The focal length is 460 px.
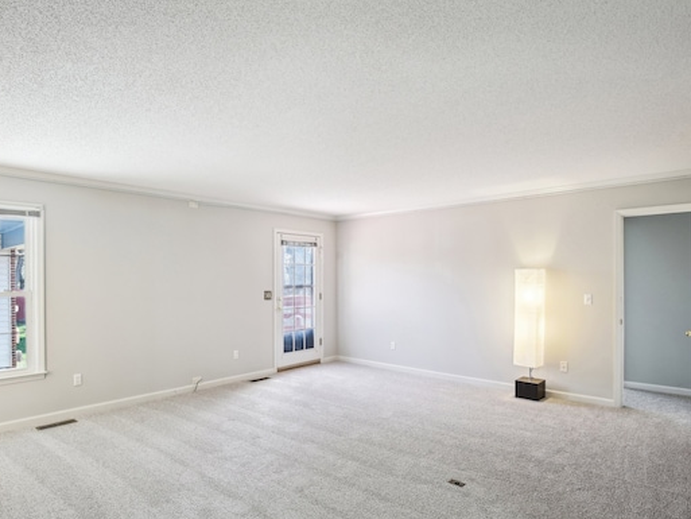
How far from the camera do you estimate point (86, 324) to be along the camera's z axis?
467 centimetres

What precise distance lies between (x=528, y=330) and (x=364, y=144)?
10.3 ft

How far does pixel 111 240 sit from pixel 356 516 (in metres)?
3.80

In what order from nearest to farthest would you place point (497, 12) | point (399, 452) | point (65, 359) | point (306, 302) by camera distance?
1. point (497, 12)
2. point (399, 452)
3. point (65, 359)
4. point (306, 302)

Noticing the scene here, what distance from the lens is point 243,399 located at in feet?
17.1

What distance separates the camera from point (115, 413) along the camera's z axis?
4671 mm

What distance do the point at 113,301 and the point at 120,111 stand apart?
108 inches

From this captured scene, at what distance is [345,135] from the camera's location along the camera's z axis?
340 cm

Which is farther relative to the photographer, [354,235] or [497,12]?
[354,235]

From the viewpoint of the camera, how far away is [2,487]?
119 inches

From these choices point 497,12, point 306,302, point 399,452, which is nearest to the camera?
point 497,12

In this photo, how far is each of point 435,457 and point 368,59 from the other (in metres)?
2.91

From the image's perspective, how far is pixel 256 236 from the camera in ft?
21.2

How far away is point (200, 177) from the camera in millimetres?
4669

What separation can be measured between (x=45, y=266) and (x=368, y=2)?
4.11 m

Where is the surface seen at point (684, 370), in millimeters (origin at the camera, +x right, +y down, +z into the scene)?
(4053, 1323, 5709)

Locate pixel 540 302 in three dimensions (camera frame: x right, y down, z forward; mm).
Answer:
(2219, 492, 5365)

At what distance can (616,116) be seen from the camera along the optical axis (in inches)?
121

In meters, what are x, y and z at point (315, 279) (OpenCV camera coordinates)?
(-0.48, 0.32, 7.39)

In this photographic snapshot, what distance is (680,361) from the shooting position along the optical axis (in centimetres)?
576

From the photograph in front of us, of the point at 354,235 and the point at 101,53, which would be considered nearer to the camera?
the point at 101,53

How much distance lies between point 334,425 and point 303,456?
0.79 m
